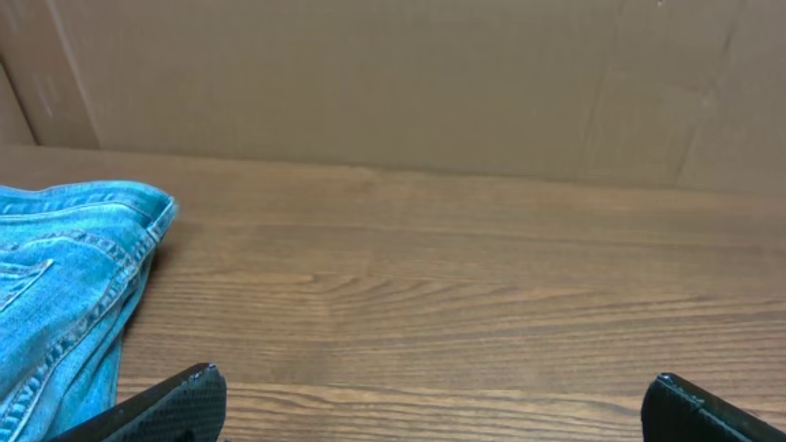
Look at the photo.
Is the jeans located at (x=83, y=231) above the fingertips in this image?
Yes.
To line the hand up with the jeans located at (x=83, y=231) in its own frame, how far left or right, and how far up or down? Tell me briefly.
It's 0.250 m left and 0.063 m down.
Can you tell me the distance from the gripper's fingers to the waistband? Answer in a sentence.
Measured at the fingertips, my distance to the waistband is 0.359 m.
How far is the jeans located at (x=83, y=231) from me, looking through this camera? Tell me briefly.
The jeans sit 0.310 m from the camera.
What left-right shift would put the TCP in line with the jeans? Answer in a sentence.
The left-right offset of the jeans with respect to the end effector is 0.250 m left.
